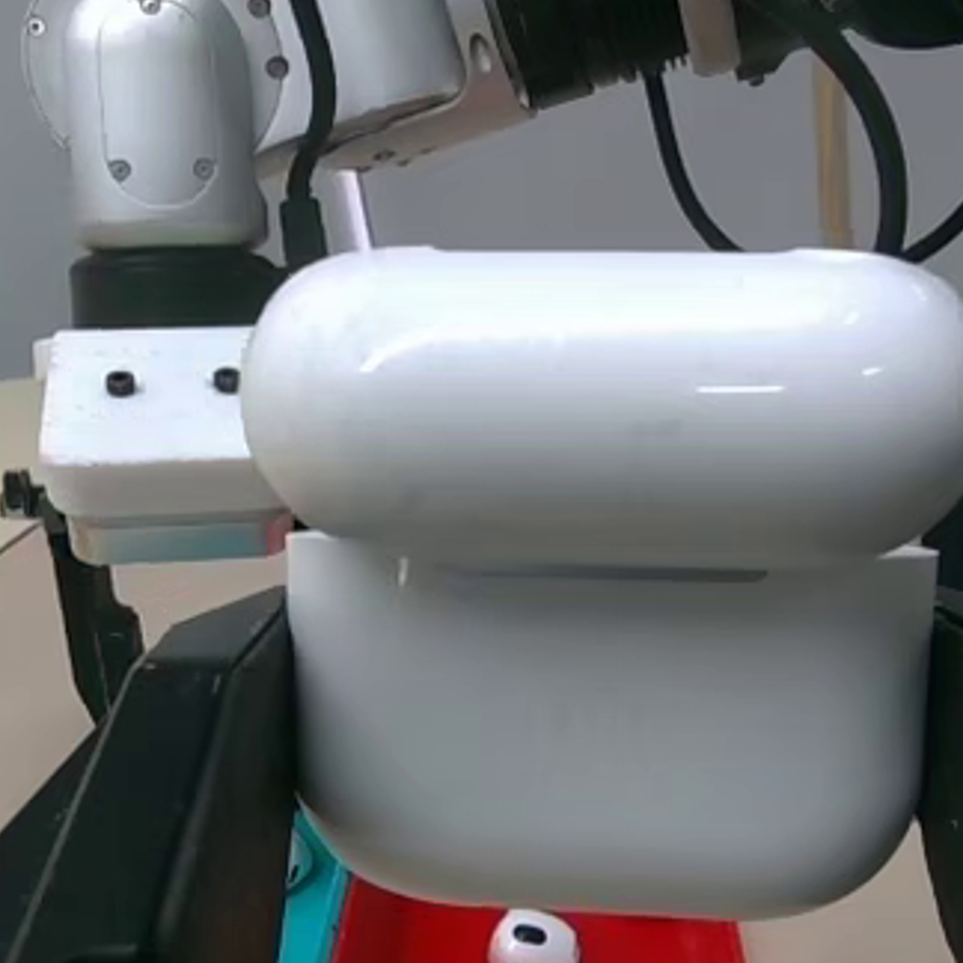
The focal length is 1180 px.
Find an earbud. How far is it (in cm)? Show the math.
Location: (536, 946)
Opposite edges: (491, 948), (578, 948)
Apparent size = 578 - 491 = 87 px
True size ≈ 1.7 cm
Distance from the camera = focal length · true size / apparent size = 1180 · 1.7 / 87 = 23.1 cm
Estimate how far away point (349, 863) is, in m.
0.095
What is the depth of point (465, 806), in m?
0.090
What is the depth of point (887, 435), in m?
0.070
